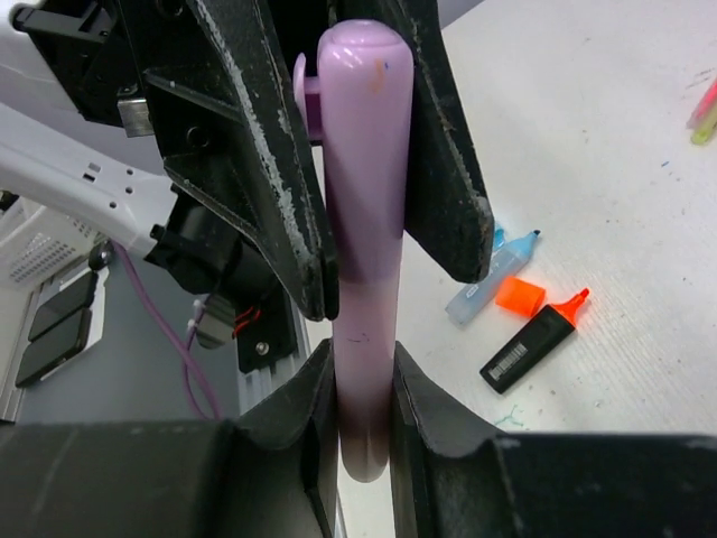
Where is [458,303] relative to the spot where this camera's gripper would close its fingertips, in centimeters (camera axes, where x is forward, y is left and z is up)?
(21.7, -7.7, -0.5)

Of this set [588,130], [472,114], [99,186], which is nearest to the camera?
[99,186]

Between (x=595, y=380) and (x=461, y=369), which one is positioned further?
(x=461, y=369)

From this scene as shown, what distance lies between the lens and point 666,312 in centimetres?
29.9

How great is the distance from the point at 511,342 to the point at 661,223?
144 mm

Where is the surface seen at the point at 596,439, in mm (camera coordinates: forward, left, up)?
(33, -17, -12)

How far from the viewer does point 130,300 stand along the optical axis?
25.43 inches

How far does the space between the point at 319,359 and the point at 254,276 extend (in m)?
0.36

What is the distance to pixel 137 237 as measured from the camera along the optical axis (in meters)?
0.37

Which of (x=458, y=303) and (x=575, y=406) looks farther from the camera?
(x=458, y=303)

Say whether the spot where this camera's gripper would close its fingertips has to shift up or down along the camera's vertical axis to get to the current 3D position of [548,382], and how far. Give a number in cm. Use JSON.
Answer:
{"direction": "down", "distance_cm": 5.9}

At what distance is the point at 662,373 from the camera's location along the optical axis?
284 millimetres

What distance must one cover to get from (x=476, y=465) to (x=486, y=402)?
317 millimetres

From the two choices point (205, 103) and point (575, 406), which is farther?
point (575, 406)

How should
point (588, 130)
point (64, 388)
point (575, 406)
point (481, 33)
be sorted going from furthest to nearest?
point (64, 388), point (481, 33), point (588, 130), point (575, 406)

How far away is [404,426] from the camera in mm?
75

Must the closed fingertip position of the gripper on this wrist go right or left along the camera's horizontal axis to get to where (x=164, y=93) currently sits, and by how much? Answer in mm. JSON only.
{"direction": "left", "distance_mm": 46}

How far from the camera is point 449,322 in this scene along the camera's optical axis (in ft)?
1.24

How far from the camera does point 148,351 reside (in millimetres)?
569

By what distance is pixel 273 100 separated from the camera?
0.06 meters

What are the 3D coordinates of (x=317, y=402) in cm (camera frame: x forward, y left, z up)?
(8.8, 1.0, -2.5)

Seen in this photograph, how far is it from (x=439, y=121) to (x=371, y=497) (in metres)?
0.34

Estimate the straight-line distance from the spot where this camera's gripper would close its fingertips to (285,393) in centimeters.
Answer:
6.0

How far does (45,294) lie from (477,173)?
94.3 centimetres

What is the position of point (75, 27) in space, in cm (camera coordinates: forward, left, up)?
(19.0, 12.7, 10.8)

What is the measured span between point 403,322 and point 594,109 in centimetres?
26.3

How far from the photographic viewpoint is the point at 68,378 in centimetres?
63.6
